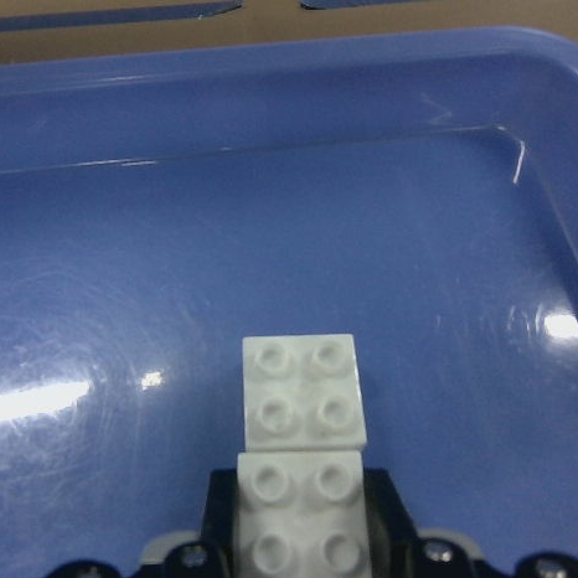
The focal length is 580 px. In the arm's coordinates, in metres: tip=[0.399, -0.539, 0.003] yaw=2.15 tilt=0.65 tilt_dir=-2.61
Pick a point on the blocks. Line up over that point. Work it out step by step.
Blocks: pixel (302, 484)
Going straight down, the gripper lands at: (299, 505)
Offset right in the image: about -0.001 m
Offset up in the image: about 0.001 m
Image right, in the arm's axes = (cos(yaw), sin(yaw)) = (cos(2.15), sin(2.15)) = (-0.547, 0.837)
Image up, in the arm's axes = (-sin(yaw), cos(yaw)) = (-0.837, -0.547)
Move = offset right * image right + offset up * image up = -0.001 * (-0.547, 0.837) + 0.001 * (-0.837, -0.547) = (0.000, -0.001) m
New position = tip + move = (0.399, -0.539) + (0.000, -0.001) = (0.399, -0.540) m
Distance to move = sqrt(0.000^2 + (-0.001)^2) = 0.001 m
Already lined up (within 0.02 m)? 0.001 < 0.02, so yes
